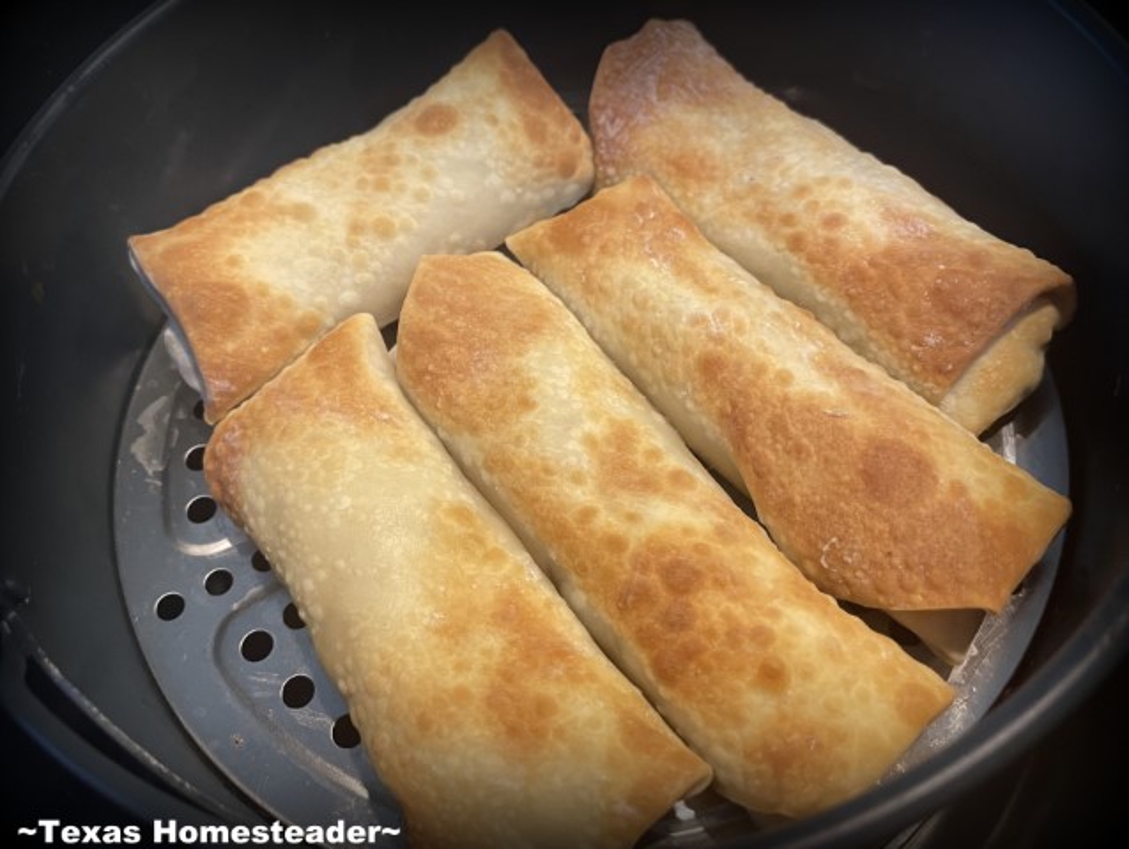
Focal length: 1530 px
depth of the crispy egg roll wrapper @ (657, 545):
10.5 in.
